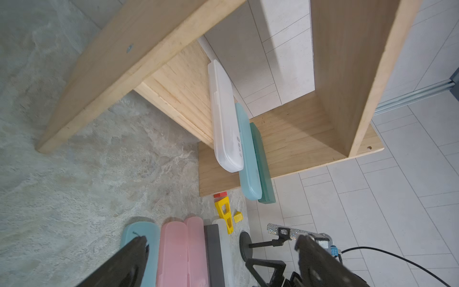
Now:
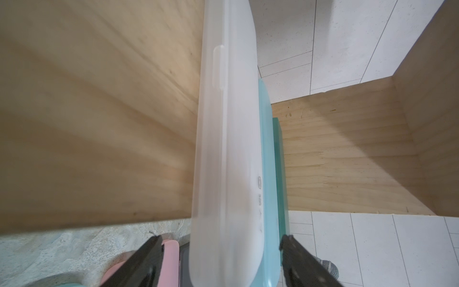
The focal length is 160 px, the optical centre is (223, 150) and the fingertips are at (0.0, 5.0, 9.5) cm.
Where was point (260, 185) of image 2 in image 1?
[238, 140]
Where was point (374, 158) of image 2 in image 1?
[313, 135]
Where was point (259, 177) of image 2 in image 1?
[237, 137]
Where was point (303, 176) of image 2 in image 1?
[276, 155]
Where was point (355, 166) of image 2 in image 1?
[304, 142]
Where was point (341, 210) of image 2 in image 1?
[300, 168]
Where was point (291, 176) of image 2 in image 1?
[269, 157]
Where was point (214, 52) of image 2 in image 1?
[214, 94]
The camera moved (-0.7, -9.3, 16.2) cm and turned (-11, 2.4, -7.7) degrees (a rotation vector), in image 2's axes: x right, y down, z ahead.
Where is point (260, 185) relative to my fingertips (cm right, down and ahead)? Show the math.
In image 1: (238, 140)
Lens distortion: small
Corrected for the turn = (238, 140) rotated by (11, -2.4, 7.7) degrees = (235, 110)
Disparity in y = 110 - 185 = -75 px
Pixels from centre = 110 - 150 = -40 px
Depth = (focal length * move down - pixels from centre * move ahead) / disparity = (160 * (-9.3) - (-40) * 16.2) / (-75) = (-1488 - (-648)) / (-75) = -840 / (-75) = 11.2 cm
Right of the camera ≈ 2.6 cm
Down from the camera ≈ 2.3 cm
From the fingertips = (right, down, depth) - fingertips = (2.6, 2.3, 11.2) - (0.0, 5.0, 9.5) = (2.6, -2.7, 1.7) cm
Would the fingertips close on that exact spot? no
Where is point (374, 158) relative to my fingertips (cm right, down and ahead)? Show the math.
In image 1: (313, 135)
Lens distortion: small
Corrected for the turn = (313, 135) rotated by (11, -2.4, 7.7) degrees = (310, 116)
Disparity in x = 310 - 374 = -64 px
Pixels from centre = 310 - 223 = 87 px
Depth = (focal length * move right - pixels from centre * move ahead) / disparity = (160 * (-0.7) - 87 * 16.2) / (-64) = (-112 - 1409.4) / (-64) = -1521.4 / (-64) = 23.8 cm
Right of the camera ≈ 22.5 cm
Down from the camera ≈ 1.0 cm
From the fingertips = (right, down, depth) - fingertips = (22.5, 1.0, 23.8) - (0.0, 5.0, 9.5) = (22.5, -4.0, 14.3) cm
Would the fingertips close on that exact spot? no
